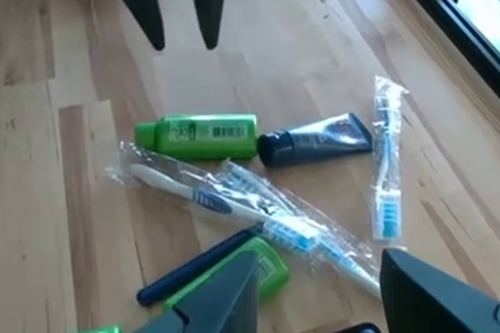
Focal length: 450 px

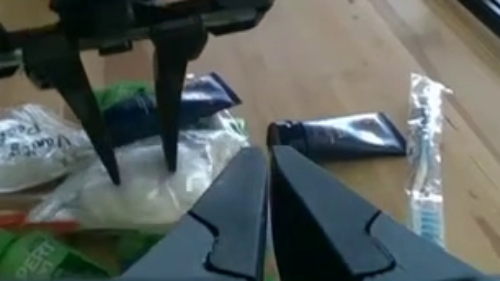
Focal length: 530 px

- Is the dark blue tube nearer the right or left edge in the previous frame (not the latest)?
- left
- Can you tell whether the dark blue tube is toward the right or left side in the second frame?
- right
